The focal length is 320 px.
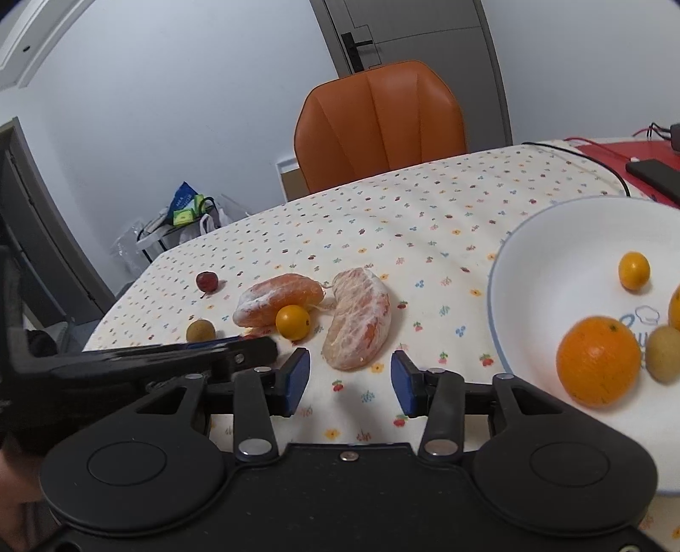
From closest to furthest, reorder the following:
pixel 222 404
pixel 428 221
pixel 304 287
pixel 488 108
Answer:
pixel 222 404
pixel 304 287
pixel 428 221
pixel 488 108

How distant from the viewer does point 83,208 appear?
6.268 ft

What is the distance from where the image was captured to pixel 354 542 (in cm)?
3.5

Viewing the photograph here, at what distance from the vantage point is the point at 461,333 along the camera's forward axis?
0.176m

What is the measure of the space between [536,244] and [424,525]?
184mm

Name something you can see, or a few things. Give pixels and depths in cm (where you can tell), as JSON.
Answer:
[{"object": "brown-green fruit", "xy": [665, 353]}, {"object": "small yellow-orange fruit", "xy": [634, 271]}, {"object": "phone", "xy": [657, 176]}, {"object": "white bowl", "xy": [548, 272], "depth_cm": 17.0}]

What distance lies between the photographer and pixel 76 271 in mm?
2050

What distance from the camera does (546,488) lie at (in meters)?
0.039

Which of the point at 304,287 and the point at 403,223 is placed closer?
the point at 304,287

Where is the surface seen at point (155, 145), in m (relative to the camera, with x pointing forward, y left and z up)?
(1.671, 1.277, 0.884)

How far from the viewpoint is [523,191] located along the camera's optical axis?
0.286 meters

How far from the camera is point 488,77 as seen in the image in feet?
4.549

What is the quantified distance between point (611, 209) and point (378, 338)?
194 mm

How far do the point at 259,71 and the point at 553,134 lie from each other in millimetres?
1539

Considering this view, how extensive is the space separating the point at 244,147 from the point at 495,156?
1.690 metres

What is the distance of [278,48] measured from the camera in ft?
4.461

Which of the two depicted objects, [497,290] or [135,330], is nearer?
[497,290]

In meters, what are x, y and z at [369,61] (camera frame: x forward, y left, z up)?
(1.397, -0.104, 1.160)
